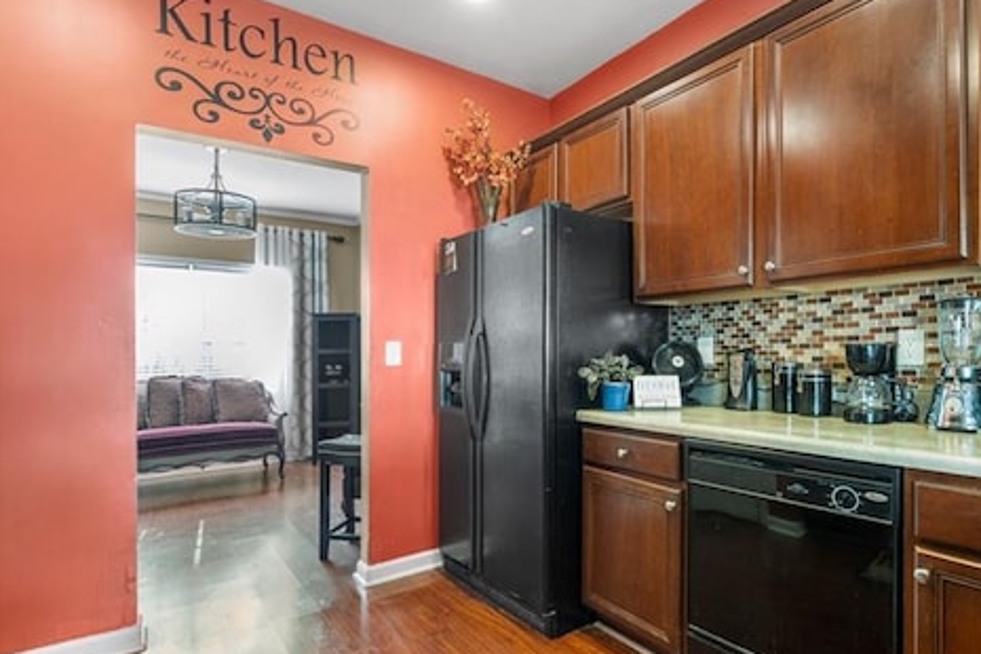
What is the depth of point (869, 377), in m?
1.998
